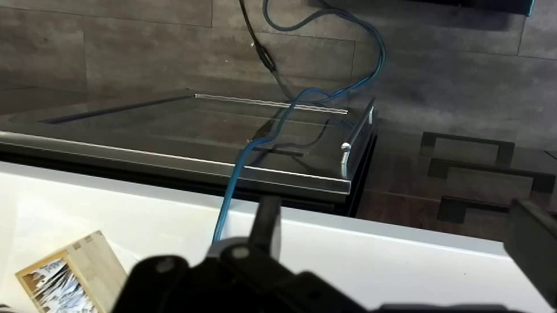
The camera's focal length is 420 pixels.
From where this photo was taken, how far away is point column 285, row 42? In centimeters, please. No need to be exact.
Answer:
Depth: 134 centimeters.
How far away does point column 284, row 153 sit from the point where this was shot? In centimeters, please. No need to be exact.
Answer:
Roughly 63 centimeters from the viewpoint.
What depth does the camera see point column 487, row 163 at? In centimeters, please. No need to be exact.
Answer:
It's roughly 95 centimeters from the lens.
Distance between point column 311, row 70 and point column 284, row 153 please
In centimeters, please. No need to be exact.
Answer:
The distance is about 76 centimeters.
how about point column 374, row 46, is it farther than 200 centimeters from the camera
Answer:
No
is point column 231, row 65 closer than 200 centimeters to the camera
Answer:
Yes
